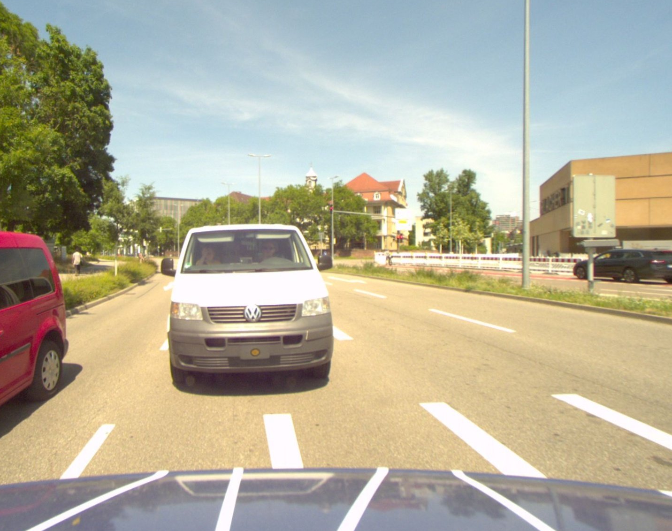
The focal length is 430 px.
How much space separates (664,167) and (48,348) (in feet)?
123

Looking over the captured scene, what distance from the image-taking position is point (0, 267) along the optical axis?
3.40 meters

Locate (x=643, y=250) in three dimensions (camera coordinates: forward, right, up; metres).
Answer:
(33.88, 19.43, 1.07)

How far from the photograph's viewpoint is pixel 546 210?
4435 cm

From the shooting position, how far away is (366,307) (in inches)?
506

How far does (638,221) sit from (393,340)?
31018 mm

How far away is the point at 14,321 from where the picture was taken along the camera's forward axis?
3.42m

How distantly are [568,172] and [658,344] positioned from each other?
100ft

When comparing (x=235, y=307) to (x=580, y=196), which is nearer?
(x=235, y=307)

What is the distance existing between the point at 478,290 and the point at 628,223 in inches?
905

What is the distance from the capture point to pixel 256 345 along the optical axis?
13.8ft

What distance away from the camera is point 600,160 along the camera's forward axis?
33.5 meters

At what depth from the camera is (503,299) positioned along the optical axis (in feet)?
45.5

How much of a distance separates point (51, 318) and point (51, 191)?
24.0 m

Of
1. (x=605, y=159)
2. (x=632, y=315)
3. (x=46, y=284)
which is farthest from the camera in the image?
(x=605, y=159)

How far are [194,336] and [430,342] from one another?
4842 millimetres

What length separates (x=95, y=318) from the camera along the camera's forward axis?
33.4 ft

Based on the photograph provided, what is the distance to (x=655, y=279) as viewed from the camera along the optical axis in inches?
809

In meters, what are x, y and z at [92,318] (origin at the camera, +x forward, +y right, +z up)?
(10.15, -6.46, -1.43)

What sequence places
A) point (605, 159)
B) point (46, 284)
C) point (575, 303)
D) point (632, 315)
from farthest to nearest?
point (605, 159) → point (575, 303) → point (632, 315) → point (46, 284)

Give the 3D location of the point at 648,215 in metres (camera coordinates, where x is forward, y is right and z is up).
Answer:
(32.94, 19.17, 3.29)

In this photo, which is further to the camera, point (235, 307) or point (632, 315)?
point (632, 315)

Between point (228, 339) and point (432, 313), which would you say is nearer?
point (228, 339)
